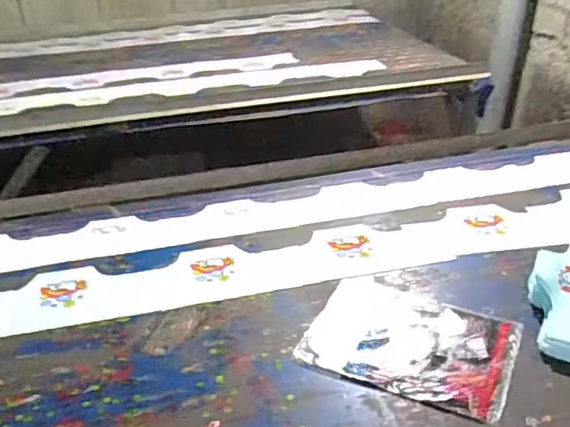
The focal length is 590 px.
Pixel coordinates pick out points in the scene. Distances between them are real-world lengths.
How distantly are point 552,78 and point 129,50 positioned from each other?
167.4 centimetres

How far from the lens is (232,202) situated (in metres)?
1.270

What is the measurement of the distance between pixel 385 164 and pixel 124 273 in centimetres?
69.8

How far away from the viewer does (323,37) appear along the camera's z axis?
2.255 metres

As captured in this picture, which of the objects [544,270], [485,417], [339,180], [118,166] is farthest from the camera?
[118,166]

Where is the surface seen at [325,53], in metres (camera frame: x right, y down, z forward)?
(0.145, -0.585, 2.218)

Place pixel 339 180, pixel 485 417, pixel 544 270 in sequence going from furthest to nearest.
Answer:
pixel 339 180 > pixel 544 270 > pixel 485 417

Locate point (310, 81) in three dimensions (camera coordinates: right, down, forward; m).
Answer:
(0.086, -0.448, 2.051)

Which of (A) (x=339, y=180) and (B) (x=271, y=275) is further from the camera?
(A) (x=339, y=180)

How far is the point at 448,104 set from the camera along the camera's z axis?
211.8 centimetres

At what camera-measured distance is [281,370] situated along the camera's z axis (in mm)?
805

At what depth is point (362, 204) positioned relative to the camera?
1.238 metres

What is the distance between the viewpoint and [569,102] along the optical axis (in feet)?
7.679

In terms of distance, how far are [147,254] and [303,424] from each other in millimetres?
496

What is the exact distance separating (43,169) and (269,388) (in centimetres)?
126.6

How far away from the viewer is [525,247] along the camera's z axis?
3.456 feet

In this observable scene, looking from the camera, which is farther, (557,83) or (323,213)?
(557,83)

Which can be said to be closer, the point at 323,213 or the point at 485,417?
the point at 485,417

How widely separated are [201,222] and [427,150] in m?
0.620

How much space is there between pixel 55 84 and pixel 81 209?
0.926 m

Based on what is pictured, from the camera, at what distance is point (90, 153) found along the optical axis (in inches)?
71.00

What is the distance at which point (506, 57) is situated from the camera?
2.450 meters

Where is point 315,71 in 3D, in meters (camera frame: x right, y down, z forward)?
(0.101, -0.479, 2.044)
